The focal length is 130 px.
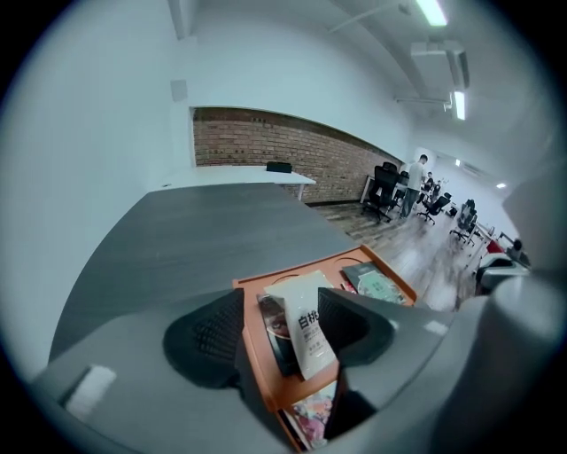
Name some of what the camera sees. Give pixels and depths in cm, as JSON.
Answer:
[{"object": "dark pictured packet", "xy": [276, 330], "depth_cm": 11.2}, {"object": "white packet", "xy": [306, 324], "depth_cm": 10.6}, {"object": "green packet", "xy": [379, 285], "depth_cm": 16.5}]

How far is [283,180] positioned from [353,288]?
93.1cm

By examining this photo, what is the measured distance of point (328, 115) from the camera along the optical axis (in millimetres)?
1519

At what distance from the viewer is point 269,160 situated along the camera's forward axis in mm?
1687

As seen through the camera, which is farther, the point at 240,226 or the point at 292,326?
the point at 240,226

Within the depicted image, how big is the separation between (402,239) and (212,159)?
306.0 centimetres

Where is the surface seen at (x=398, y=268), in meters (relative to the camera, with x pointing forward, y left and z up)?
(1.269, -1.415, -0.508)

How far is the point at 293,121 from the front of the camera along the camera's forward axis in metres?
1.51

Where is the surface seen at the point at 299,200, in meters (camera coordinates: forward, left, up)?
(0.629, -0.087, 0.121)

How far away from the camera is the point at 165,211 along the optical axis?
16.09 inches

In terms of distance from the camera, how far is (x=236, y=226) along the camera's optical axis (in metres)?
0.39

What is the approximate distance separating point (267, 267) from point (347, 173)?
2749mm

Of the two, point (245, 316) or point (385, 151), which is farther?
point (385, 151)

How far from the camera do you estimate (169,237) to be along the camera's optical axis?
0.30 m

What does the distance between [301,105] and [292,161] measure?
0.77 metres

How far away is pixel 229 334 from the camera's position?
0.223 feet

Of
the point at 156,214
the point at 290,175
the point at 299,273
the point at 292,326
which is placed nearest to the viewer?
the point at 292,326

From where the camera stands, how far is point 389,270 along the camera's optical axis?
0.19 m
